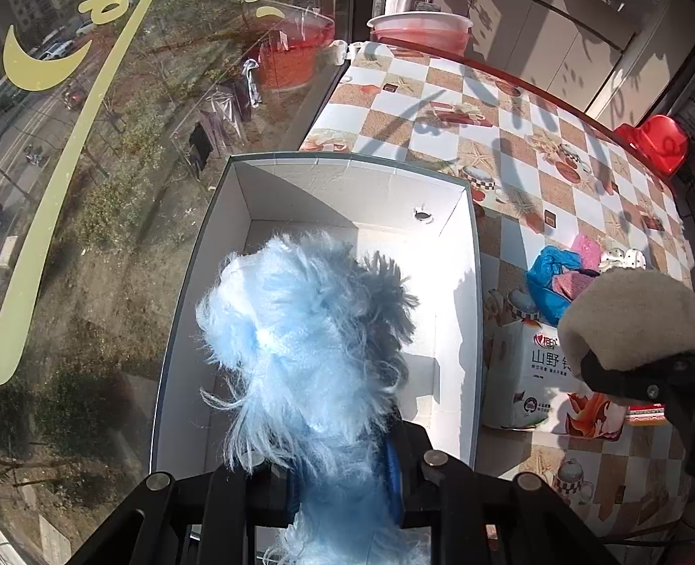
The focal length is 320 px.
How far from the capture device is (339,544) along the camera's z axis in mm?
65

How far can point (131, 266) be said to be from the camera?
0.923 metres

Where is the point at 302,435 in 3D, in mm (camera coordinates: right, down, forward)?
(-12, 40, 74)

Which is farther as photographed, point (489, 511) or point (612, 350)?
point (612, 350)

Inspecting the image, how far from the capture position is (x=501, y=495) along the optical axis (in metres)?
0.059

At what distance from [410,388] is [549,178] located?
0.377m

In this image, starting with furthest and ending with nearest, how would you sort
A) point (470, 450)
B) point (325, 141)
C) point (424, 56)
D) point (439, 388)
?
1. point (424, 56)
2. point (325, 141)
3. point (439, 388)
4. point (470, 450)

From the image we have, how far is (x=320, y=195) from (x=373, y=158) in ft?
0.223

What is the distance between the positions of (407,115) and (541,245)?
10.08 inches

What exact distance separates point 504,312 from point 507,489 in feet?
0.893

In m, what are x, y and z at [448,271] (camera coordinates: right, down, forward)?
(0.091, -0.011, 0.276)

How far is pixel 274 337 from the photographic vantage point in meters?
0.079

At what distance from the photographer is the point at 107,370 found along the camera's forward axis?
0.793 meters

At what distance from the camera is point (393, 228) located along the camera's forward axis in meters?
0.321

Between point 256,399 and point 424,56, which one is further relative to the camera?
point 424,56

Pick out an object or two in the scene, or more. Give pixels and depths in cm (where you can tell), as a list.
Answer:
- open white box [456,257]: 25.4 cm
- window [42,200]
- red stool [655,140]
- pink basin [419,25]

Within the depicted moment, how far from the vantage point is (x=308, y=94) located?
3.397 ft

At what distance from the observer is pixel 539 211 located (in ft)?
1.178
